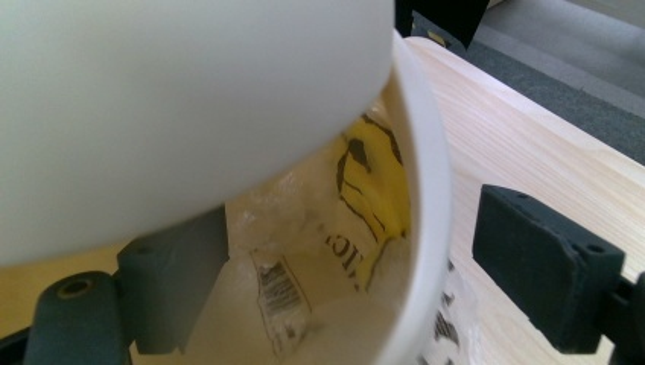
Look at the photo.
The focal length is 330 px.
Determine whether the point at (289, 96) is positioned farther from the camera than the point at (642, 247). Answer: no
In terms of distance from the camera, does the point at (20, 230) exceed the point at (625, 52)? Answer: no
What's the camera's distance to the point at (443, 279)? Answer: 76 mm
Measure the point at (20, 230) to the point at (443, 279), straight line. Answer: 76 mm
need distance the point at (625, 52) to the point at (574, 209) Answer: 1698 mm
